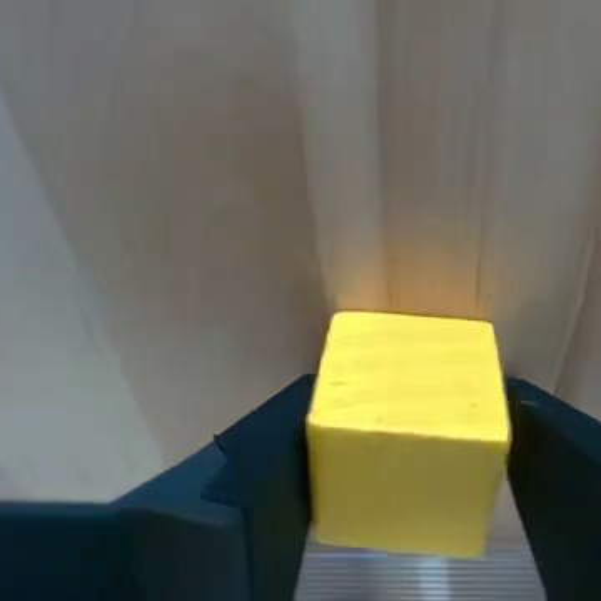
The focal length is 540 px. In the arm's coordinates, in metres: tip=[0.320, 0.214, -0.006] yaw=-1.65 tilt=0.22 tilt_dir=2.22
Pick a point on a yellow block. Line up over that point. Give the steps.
Yellow block: pixel (406, 426)
Spot straight below the gripper: (415, 399)
Error right in the image ≈ 0.000 m
Error up in the image ≈ 0.019 m, ignoring height (the point only appears below the landing spot because of the viewpoint)
Image right, in the arm's axes = (cos(yaw), sin(yaw)) = (cos(-1.65), sin(-1.65)) = (-0.079, -0.997)
Image up, in the arm's axes = (-sin(yaw), cos(yaw)) = (0.997, -0.079)
Move = error right × image right + error up × image up = 0.000 × (-0.079, -0.997) + 0.019 × (0.997, -0.079) = (0.019, -0.002) m
Goal = tip + move = (0.320, 0.214) + (0.019, -0.002) = (0.339, 0.212) m
Length of the move = √(0.019² + (-0.002)²) = 0.019 m
Lined up before moving (within 0.02 m)? 0.019 < 0.02, so yes
